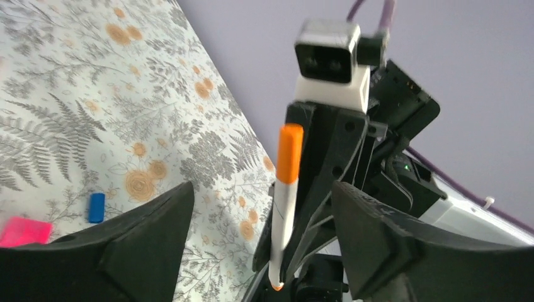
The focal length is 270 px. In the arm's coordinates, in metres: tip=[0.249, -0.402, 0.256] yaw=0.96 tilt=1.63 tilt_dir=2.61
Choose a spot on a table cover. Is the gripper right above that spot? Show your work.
Table cover: pixel (124, 125)
Going straight down, the gripper lands at: (264, 187)
Offset right in the picture ≈ -0.028 m
Offset up in the picture ≈ 0.207 m
Picture right, in the arm's axes = (cos(yaw), sin(yaw)) = (cos(0.96), sin(0.96)) = (0.574, 0.819)
Picture up, in the arm's axes = (-sin(yaw), cos(yaw)) = (-0.819, 0.574)
Move = offset right × picture right + offset up × picture up = -0.028 × (0.574, 0.819) + 0.207 × (-0.819, 0.574) = (-0.186, 0.096) m
Goal = tip + move = (0.249, -0.402) + (-0.186, 0.096) = (0.063, -0.306) m
Distance to move = √((-0.186)² + 0.096²) = 0.209 m
Lined up (within 0.02 m)? 0.209 ≥ 0.02, so no
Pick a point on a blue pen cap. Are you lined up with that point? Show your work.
Blue pen cap: pixel (97, 199)
Going straight down, the gripper lands at: (264, 187)
Offset right in the picture ≈ -0.014 m
Offset up in the picture ≈ 0.084 m, ignoring height (the point only appears below the landing spot because of the viewpoint)
Picture right, in the arm's axes = (cos(yaw), sin(yaw)) = (cos(0.96), sin(0.96)) = (0.574, 0.819)
Picture up, in the arm's axes = (-sin(yaw), cos(yaw)) = (-0.819, 0.574)
Move = offset right × picture right + offset up × picture up = -0.014 × (0.574, 0.819) + 0.084 × (-0.819, 0.574) = (-0.077, 0.037) m
Goal = tip + move = (0.249, -0.402) + (-0.077, 0.037) = (0.172, -0.365) m
Distance to move = √((-0.077)² + 0.037²) = 0.085 m
Lined up (within 0.02 m)? 0.085 ≥ 0.02, so no
